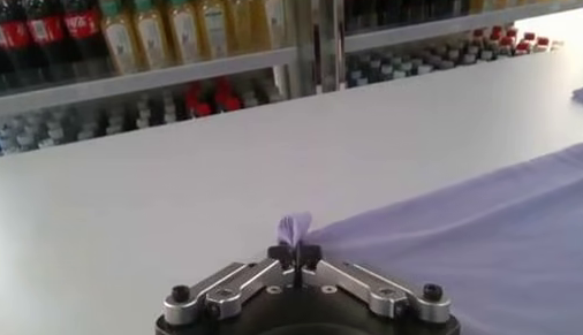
- The point at (x=534, y=218) to the point at (x=569, y=75), how far?
(a) 0.297 m (b) 1.417 m (c) 0.648 m
- a
- The point at (x=555, y=294) to the point at (x=19, y=233), how far?
(a) 0.203 m (b) 0.341 m (c) 0.572 m (d) 0.121 m
- b
- The point at (x=472, y=158) to the point at (x=341, y=114), how far?
(a) 0.289 m (b) 0.200 m (c) 0.138 m (d) 0.418 m
- c
- The point at (x=472, y=158) closer than the point at (x=555, y=294)?
(a) Yes (b) No
- b
- What's the depth of the point at (x=137, y=204) in this frame?
(a) 0.288 m (b) 0.067 m (c) 0.109 m (d) 0.177 m
- a
